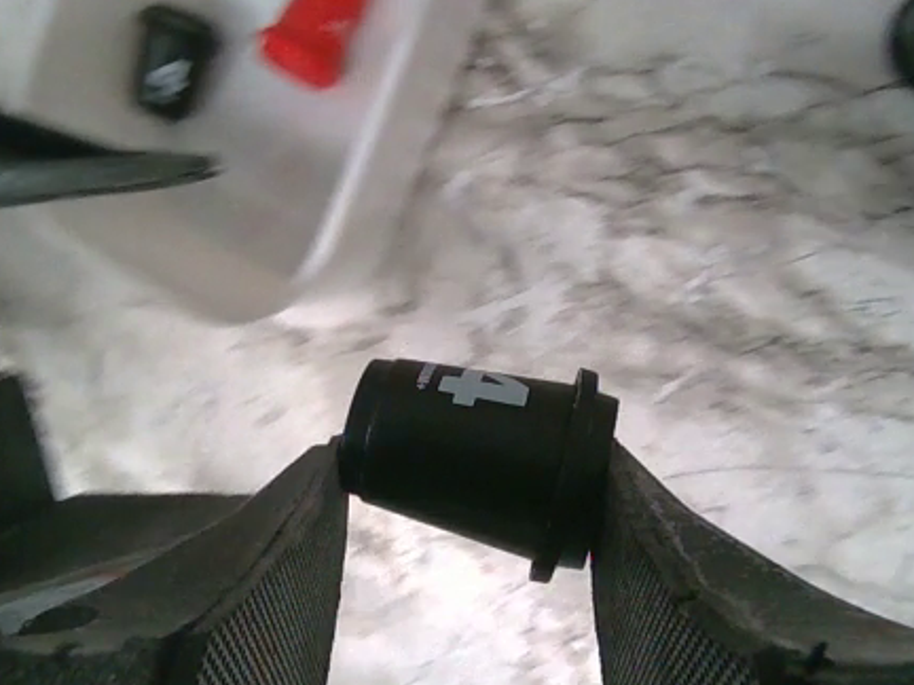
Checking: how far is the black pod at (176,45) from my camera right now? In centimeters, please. 34.2 centimeters, roughly.
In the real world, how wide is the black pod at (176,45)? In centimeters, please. Looks like 2.9 centimeters.
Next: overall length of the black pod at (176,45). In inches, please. About 1.7 inches, I think.
